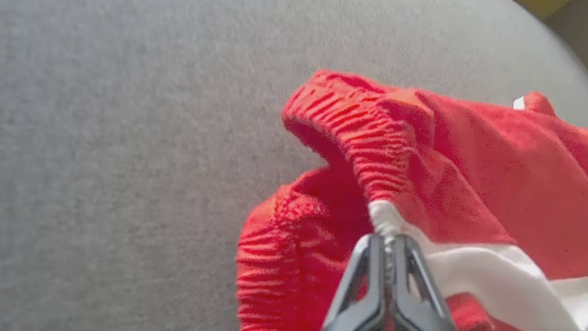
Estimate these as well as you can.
the gathered waistband at <342, 133> observed depth = 0.120 m
the spot at <165, 193> depth value = 0.136 m
estimated depth of the spot at <286, 153> = 0.166 m
farther of the spot at <20, 242> and the spot at <429, 66> = the spot at <429, 66>
the spot at <191, 295> depth value = 0.125 m
measured depth of the spot at <503, 69> = 0.326 m
estimated depth of the spot at <463, 150> = 0.146 m
